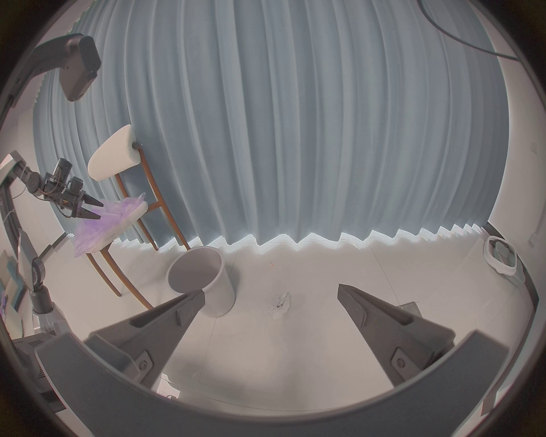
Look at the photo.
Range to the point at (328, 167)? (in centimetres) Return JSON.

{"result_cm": 61.7}

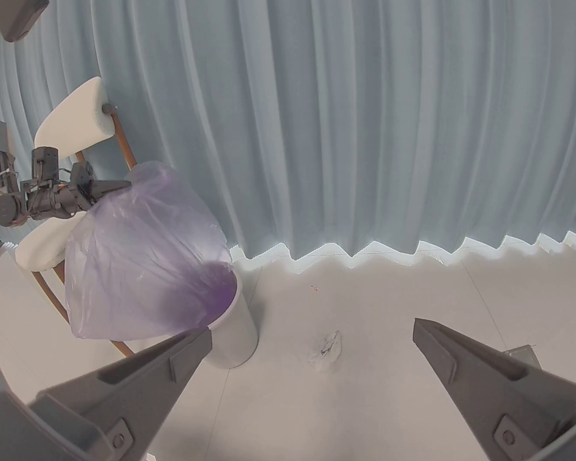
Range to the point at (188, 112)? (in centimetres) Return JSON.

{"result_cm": 63.3}

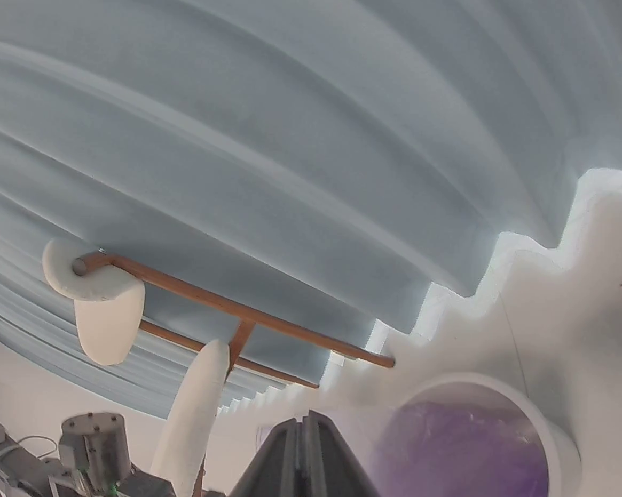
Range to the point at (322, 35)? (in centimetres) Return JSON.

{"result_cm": 28.8}

